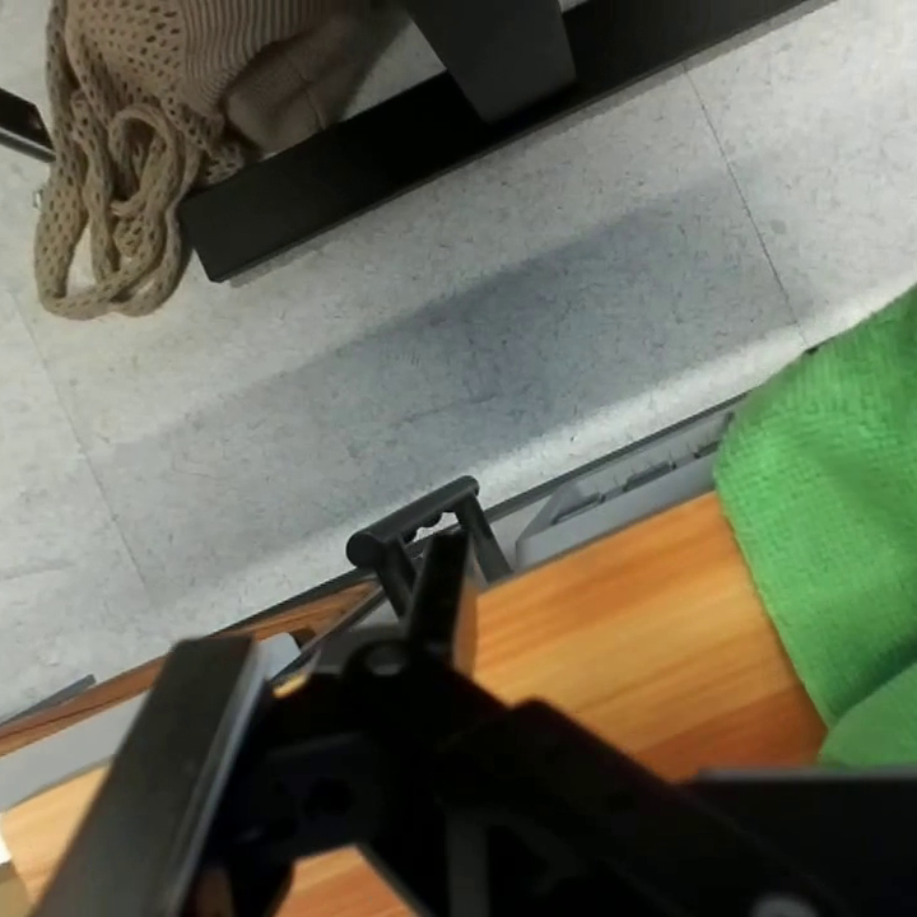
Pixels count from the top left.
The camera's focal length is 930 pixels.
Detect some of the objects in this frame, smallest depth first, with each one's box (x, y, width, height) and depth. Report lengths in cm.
- black metal stand: [346, 476, 166, 140], 39.1 cm
- black metal stand: [180, 0, 630, 280], 66.8 cm
- beige mesh bag: [34, 0, 347, 318], 75.5 cm

